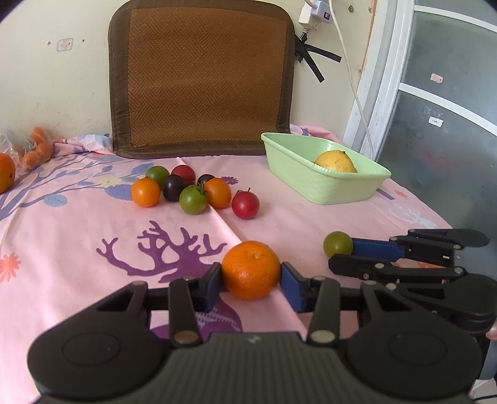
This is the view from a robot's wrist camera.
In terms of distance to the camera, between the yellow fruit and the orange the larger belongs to the yellow fruit.
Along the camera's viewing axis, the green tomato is 18.8 centimeters out.
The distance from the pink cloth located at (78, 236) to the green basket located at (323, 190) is 27.2 centimeters.
